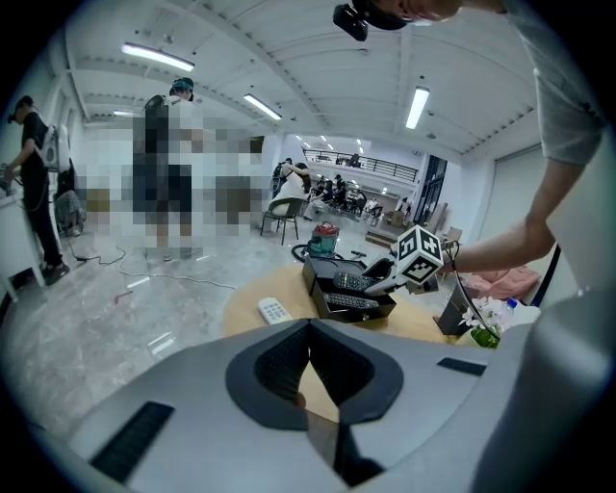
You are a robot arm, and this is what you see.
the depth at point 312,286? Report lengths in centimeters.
43.6
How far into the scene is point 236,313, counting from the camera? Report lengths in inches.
12.7
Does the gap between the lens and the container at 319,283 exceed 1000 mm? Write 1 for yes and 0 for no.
0
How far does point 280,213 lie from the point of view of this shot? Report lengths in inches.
77.3
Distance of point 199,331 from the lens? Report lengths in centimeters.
63.0
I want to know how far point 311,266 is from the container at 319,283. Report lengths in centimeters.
6.8
